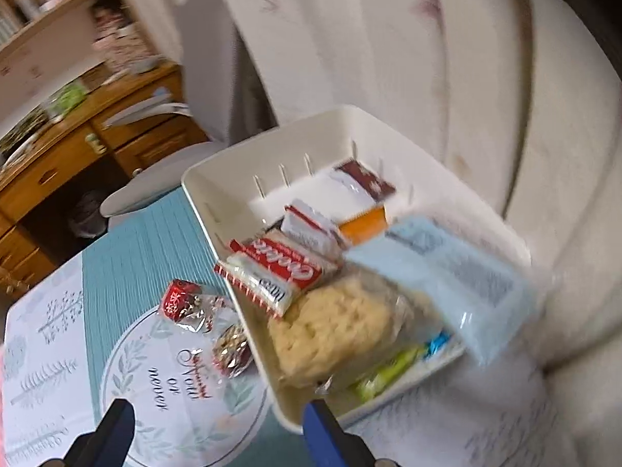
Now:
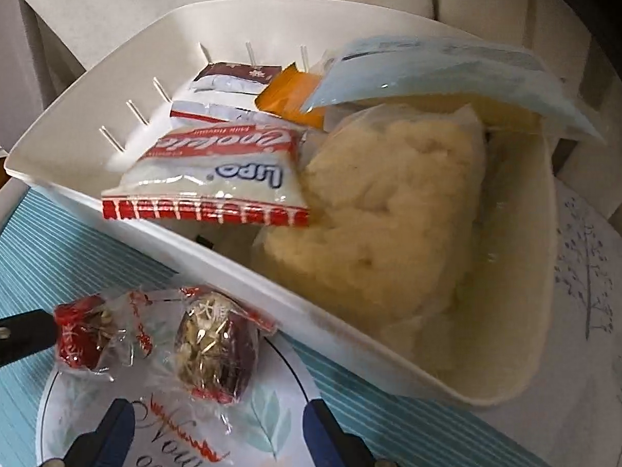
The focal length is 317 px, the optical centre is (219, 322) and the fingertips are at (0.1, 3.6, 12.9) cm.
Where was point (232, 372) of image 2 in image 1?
[234, 364]
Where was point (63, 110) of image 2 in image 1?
[235, 154]
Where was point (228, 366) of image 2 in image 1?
[234, 359]
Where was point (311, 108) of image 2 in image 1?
[344, 257]
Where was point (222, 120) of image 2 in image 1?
[314, 226]
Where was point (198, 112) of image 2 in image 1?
[306, 213]
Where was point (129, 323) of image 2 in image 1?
[207, 310]
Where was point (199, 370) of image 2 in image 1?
[222, 353]
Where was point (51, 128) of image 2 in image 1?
[222, 164]
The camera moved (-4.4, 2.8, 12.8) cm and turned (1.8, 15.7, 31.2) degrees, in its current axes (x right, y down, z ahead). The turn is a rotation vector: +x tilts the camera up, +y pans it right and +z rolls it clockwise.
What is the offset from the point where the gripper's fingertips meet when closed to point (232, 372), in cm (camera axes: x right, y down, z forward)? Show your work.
In image 1: (234, 364)
Lens distortion: small
Corrected for the turn = (234, 364) rotated by (-1.8, -15.7, -31.2) degrees = (173, 384)
Disparity in x = 173 - 232 = -59 px
Pixels from centre = 173 - 219 = -46 px
Depth = (focal length * move right - pixels from centre * move ahead) / disparity = (317 * (-4.4) - (-46) * 12.8) / (-59) = (-1394.8 - (-588.8)) / (-59) = -806 / (-59) = 13.7 cm
Right of the camera = (x - centre x) * depth / focal length = (232 - 219) * 13.7 / 317 = 0.6 cm
Down from the camera = (y - centre y) * depth / focal length = (372 - 322) * 13.7 / 317 = 2.2 cm
From the fingertips = (right, down, depth) - fingertips = (0.6, 2.2, 13.7) - (0.1, 3.6, 12.9) = (0.5, -1.4, 0.8) cm
Would closing now pinch that exact spot? maybe
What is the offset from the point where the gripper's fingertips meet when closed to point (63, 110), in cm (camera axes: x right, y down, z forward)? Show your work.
In image 1: (235, 154)
Lens distortion: too large to triangulate
Depth by eye ~ 18.7 cm
Right of the camera ~ -12.5 cm
Down from the camera ~ -16.9 cm
From the fingertips = (right, down, depth) - fingertips = (-12.5, -16.9, 18.7) - (0.1, 3.6, 12.9) = (-12.6, -20.5, 5.8) cm
Would closing now pinch that exact spot? no
